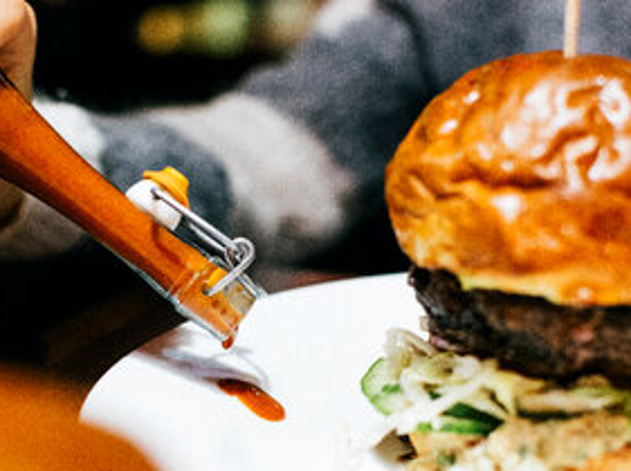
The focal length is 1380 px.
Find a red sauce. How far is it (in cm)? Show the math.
Position in the image: (254, 398)
Endpoints: (218, 380), (284, 418)
Apparent size = sqrt((284 - 218)^2 + (418 - 380)^2) = 76 px
Real size: about 2.4 cm
Distance = focal length * real size / apparent size = 1380 * 2.4 / 76 = 43.6 cm
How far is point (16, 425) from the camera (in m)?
0.223
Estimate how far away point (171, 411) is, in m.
0.420
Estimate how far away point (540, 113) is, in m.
0.390
